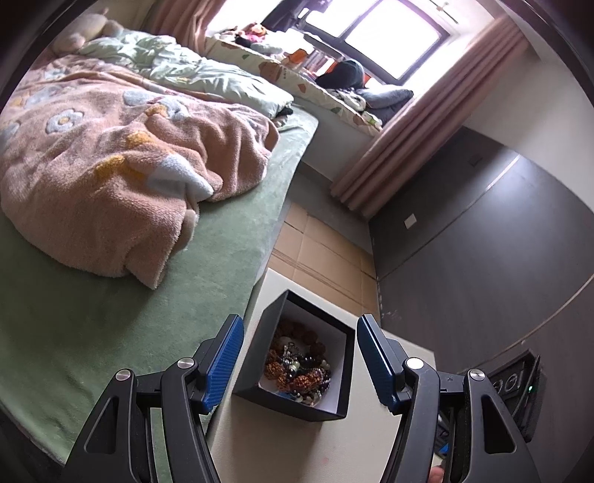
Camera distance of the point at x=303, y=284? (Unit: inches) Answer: 40.1 in
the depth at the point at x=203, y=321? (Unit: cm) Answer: 23.0 cm
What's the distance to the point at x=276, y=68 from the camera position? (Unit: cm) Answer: 118.2 cm
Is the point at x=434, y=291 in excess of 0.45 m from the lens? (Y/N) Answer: Y
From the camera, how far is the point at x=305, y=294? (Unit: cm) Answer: 34.8 cm
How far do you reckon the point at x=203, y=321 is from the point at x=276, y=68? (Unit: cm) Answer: 169.0 cm
